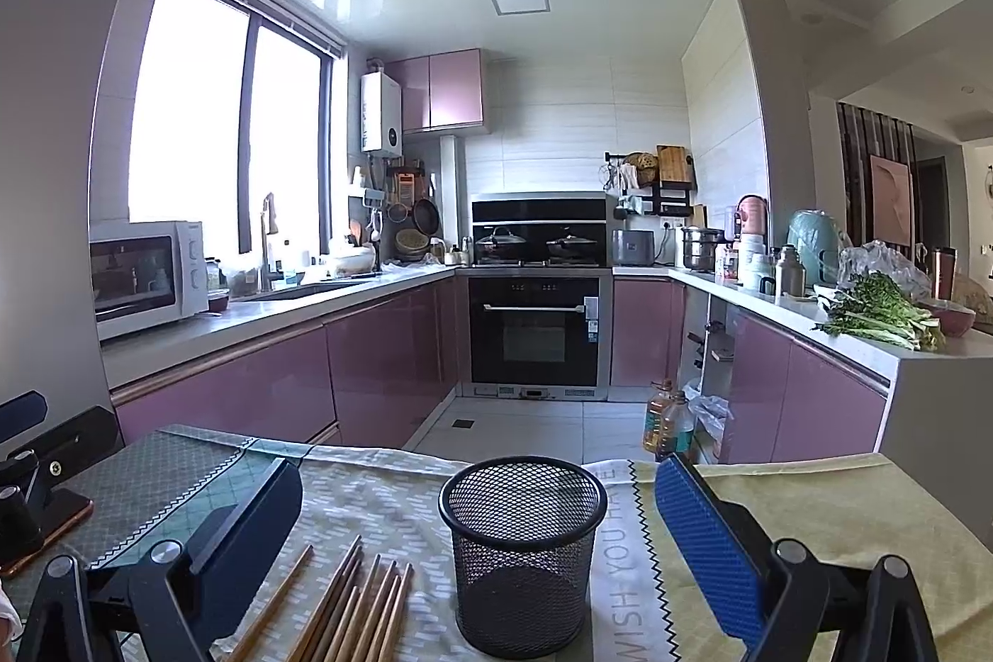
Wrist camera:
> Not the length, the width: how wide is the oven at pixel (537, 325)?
~0.80 m
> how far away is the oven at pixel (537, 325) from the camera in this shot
~2.43 m
